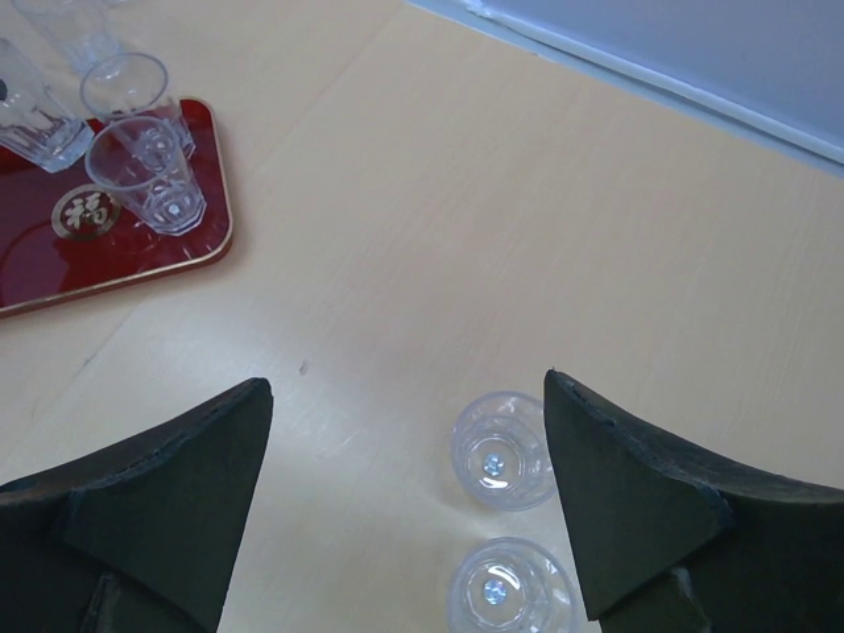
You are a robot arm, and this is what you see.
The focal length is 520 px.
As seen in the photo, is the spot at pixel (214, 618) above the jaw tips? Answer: no
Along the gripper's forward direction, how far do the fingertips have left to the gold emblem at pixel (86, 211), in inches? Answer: 10.1 in
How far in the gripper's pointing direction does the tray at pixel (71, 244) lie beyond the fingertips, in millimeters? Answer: 228 mm
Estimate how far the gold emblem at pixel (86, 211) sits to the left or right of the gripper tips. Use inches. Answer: left: 10.6 in
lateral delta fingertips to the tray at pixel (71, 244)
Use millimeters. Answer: left: 272 mm
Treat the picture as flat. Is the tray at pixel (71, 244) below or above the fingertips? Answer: above
